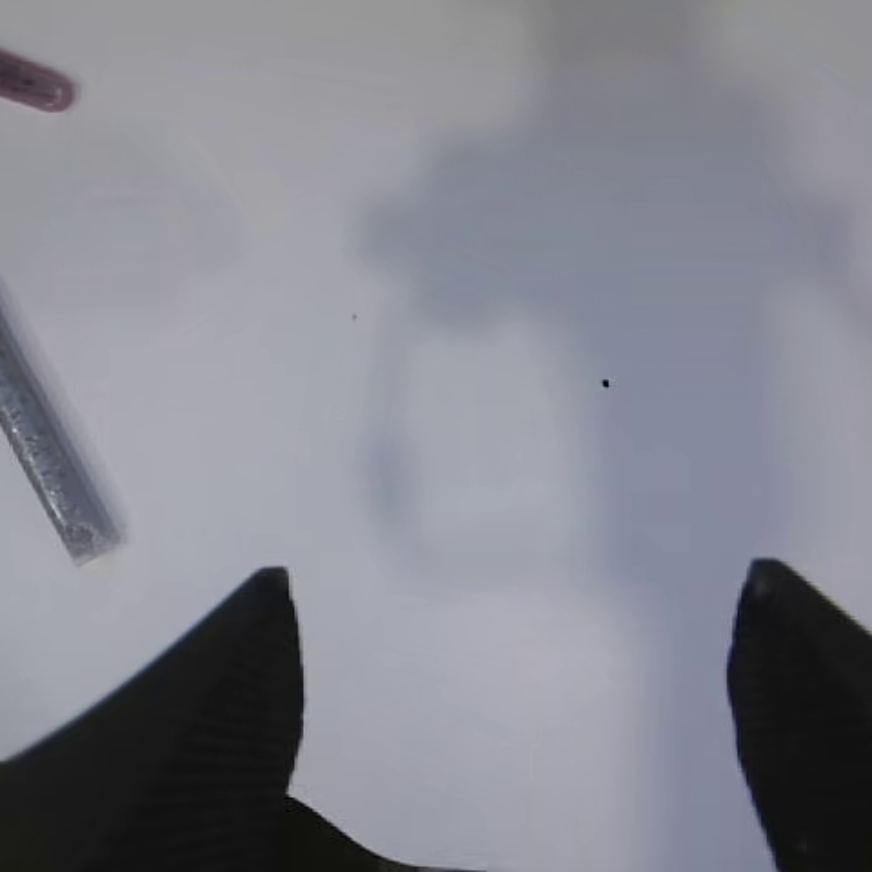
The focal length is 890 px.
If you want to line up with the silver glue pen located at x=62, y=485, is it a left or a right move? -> Left.
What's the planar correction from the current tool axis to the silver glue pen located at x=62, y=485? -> Left by 6.2 inches, then down by 3.4 inches.
